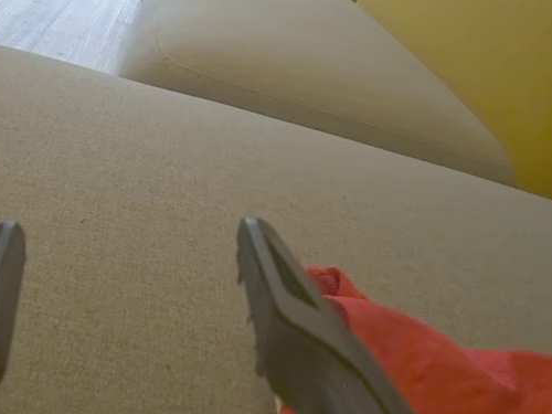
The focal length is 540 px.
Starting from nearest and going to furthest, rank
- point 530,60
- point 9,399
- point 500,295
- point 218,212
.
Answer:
point 9,399 → point 218,212 → point 500,295 → point 530,60

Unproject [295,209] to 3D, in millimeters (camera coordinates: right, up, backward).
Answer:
(12, -1, -386)

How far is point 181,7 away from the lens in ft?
2.892

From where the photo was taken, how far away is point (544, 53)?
95.3cm

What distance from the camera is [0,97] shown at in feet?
1.206

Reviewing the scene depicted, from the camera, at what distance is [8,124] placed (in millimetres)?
340

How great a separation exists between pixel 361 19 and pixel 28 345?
4.040ft

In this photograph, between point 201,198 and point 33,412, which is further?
point 201,198

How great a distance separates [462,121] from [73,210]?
2.348 feet

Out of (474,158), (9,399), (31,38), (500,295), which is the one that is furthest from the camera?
(31,38)

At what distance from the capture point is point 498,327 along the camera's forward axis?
0.364 metres

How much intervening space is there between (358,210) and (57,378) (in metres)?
0.264

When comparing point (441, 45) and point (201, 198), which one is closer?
point (201, 198)

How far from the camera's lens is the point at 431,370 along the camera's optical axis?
0.244 m

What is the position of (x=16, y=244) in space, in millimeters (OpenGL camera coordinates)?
(-46, -7, -91)

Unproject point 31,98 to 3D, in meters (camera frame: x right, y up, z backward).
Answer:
(-0.184, 0.084, -0.384)

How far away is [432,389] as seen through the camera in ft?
0.788

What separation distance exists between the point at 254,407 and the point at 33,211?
0.498 ft

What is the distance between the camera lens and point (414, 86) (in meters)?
0.923

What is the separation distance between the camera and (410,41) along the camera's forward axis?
53.85 inches

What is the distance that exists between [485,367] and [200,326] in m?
0.125

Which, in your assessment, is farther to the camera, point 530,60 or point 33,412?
point 530,60

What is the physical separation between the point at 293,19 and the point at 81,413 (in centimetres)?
92.2
